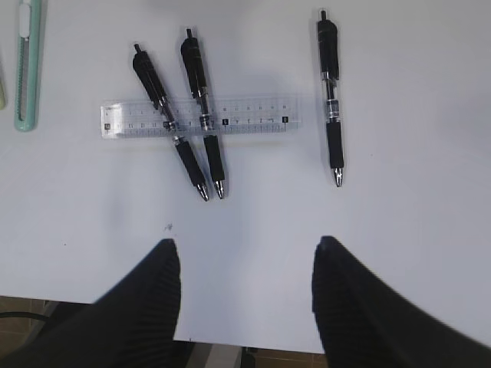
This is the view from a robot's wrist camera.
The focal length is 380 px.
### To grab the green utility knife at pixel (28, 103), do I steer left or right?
Left

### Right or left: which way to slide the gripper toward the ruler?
Right

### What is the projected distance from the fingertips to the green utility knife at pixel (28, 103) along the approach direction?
0.229 metres

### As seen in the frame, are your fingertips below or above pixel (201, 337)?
Above

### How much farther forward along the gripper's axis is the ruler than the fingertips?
0.207 metres

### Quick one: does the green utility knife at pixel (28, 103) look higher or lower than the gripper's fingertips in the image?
Higher

